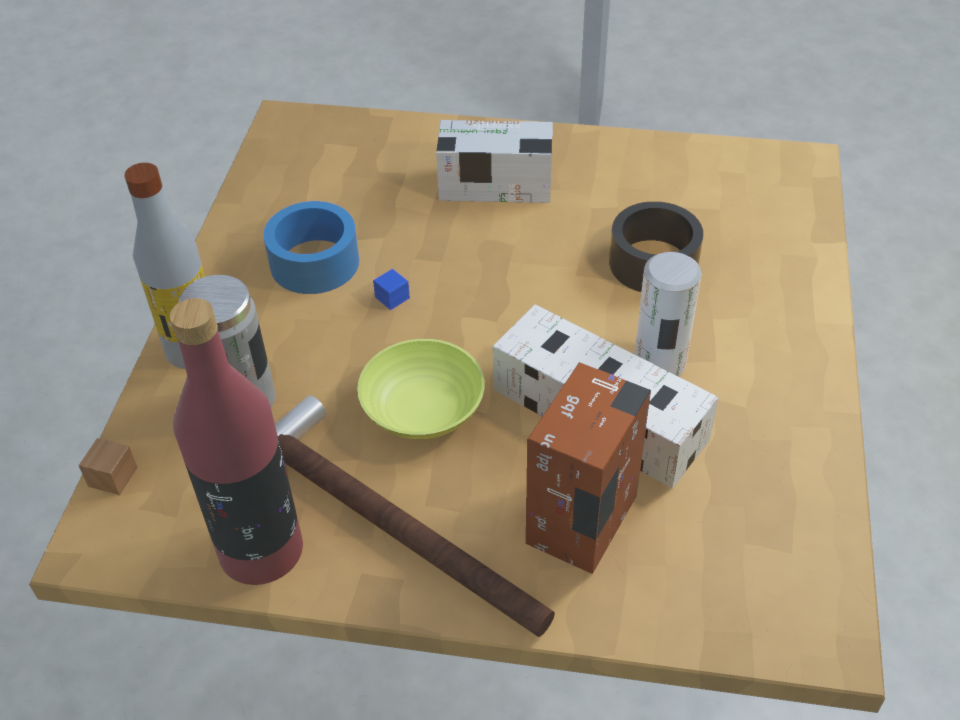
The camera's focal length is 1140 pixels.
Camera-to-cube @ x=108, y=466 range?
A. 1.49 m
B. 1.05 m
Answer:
B
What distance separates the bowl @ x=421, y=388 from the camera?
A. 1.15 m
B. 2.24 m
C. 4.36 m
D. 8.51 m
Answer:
A
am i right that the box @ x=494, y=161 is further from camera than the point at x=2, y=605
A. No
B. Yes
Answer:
A
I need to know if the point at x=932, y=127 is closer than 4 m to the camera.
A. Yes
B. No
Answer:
A
